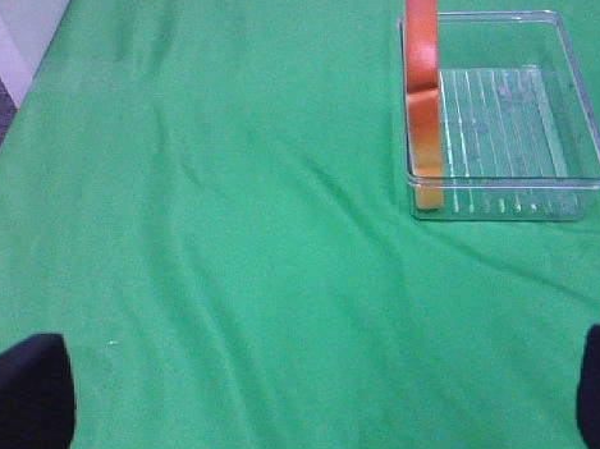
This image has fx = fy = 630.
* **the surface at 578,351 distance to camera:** 0.383 metres
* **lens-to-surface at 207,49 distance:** 0.595 metres
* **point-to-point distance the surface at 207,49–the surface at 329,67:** 0.118 metres
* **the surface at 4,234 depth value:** 0.471 metres
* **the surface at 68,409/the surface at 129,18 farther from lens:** the surface at 129,18
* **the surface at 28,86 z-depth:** 0.588 metres
